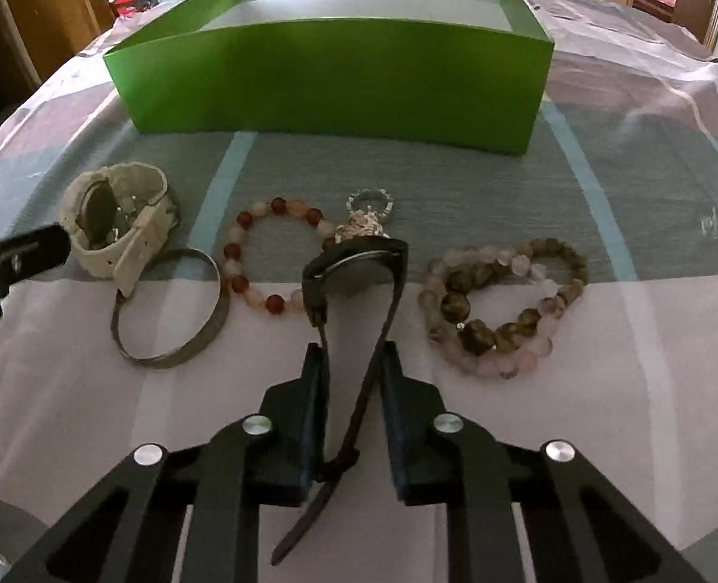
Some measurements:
Input: How far from the camera would you say the green box at pixel x=334, y=69 is? Give it in mm.
Output: 164 millimetres.
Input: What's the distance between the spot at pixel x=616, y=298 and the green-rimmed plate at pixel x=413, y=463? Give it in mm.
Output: No green-rimmed plate in view.
Input: Is a cream watch visible?
Output: Yes.
